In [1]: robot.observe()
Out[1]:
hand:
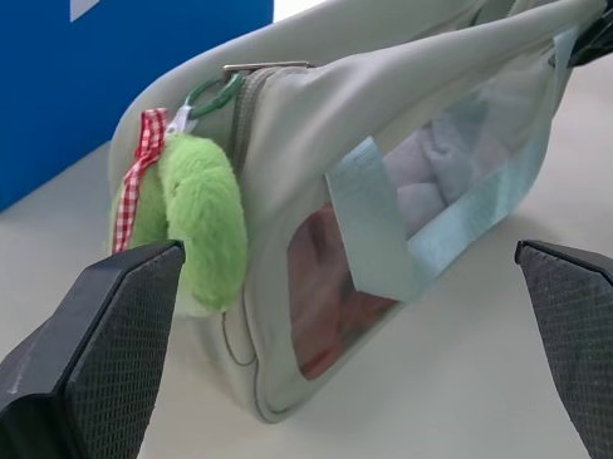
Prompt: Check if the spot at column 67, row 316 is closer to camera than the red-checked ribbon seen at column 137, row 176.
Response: Yep.

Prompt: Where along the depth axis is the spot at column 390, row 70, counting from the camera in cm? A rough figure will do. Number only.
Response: 16

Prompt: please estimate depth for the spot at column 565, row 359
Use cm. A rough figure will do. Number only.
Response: 9

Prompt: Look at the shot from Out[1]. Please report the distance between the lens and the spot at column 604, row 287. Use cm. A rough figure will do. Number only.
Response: 8

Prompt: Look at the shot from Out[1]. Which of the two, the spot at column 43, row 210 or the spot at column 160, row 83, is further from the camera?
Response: spot at column 43, row 210

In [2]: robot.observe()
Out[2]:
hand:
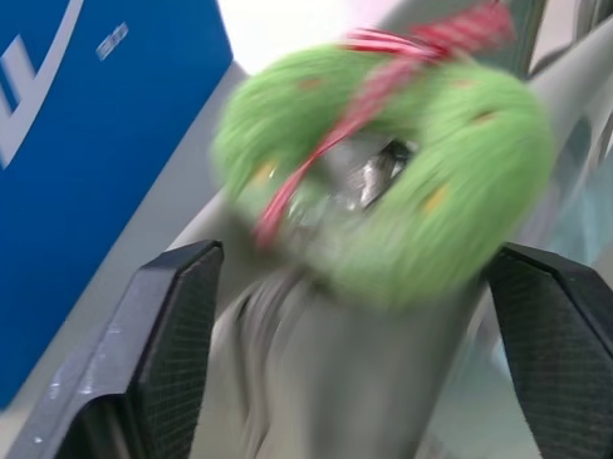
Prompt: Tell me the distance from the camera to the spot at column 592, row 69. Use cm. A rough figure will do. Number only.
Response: 12

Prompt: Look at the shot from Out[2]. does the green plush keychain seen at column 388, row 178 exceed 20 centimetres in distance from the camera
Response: Nope.

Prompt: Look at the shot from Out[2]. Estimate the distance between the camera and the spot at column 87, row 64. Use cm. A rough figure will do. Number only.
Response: 27

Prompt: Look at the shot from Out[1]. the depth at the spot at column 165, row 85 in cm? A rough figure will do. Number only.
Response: 17

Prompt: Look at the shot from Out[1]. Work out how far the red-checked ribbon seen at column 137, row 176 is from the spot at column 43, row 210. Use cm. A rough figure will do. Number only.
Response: 21

